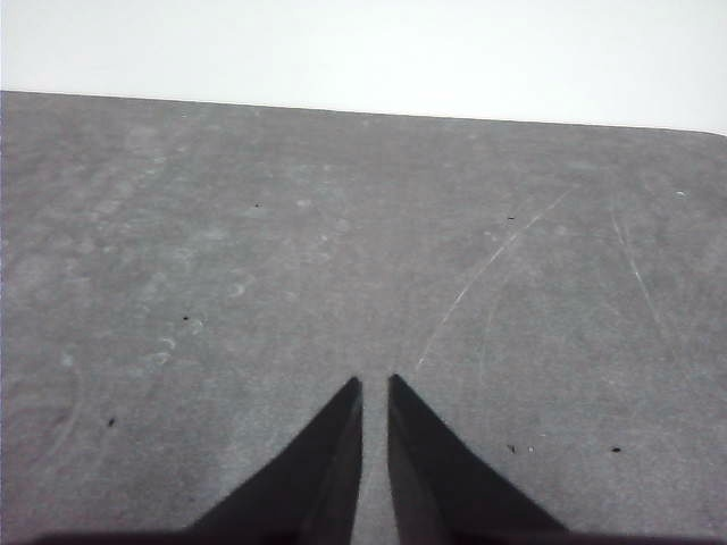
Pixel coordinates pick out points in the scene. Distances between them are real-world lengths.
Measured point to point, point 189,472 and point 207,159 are 37.1 centimeters apart.
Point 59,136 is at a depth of 55.0 centimeters.
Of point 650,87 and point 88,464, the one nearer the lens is point 88,464.
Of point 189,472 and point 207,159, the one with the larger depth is point 207,159.
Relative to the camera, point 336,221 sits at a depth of 43.7 centimeters.
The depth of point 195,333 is 30.6 centimeters.
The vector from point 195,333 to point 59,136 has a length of 38.0 centimeters.
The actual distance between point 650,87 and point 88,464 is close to 72.3 centimeters.
